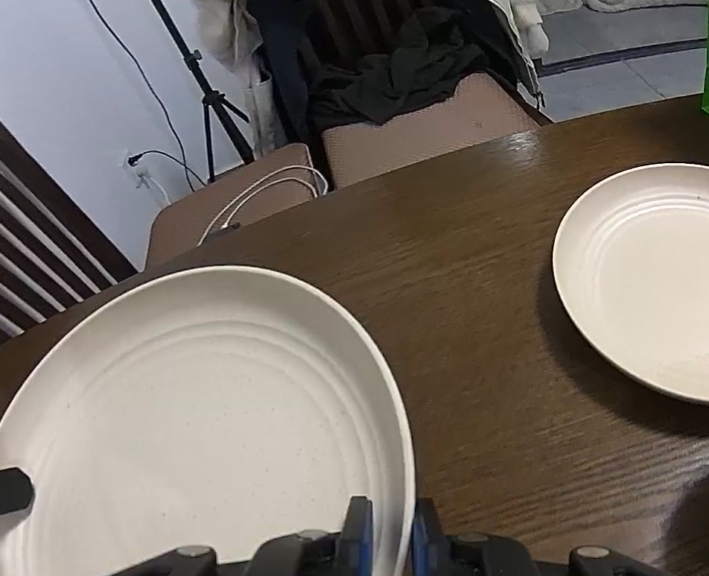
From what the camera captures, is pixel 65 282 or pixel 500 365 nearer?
pixel 500 365

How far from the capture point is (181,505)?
18.2 cm

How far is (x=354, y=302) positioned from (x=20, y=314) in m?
0.675

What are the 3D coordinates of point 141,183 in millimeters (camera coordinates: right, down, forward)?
(-596, -308, 1464)

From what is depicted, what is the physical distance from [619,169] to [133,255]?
3.784ft

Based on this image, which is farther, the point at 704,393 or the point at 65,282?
the point at 65,282

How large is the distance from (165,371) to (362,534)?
0.436 feet

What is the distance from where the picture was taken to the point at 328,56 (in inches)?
44.67

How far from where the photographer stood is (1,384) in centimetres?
52.7

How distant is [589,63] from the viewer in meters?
1.940

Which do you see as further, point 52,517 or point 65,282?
point 65,282

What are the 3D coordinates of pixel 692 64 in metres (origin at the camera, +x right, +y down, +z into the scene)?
(1.298, -0.954, 1.782)

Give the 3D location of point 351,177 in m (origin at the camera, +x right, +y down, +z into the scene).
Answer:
(-0.007, -0.199, 0.985)

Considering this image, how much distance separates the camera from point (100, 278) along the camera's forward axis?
1042mm

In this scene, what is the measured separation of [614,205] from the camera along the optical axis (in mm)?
368

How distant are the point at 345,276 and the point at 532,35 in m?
1.008

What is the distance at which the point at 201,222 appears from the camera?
108.9 centimetres

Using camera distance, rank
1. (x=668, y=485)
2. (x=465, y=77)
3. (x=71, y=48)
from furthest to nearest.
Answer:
(x=71, y=48), (x=465, y=77), (x=668, y=485)

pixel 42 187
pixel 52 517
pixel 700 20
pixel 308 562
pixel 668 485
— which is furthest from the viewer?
pixel 700 20

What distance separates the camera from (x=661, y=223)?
1.164 ft

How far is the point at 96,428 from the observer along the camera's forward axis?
208 mm

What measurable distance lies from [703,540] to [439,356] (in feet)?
0.658

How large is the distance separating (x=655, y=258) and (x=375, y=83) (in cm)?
85.6
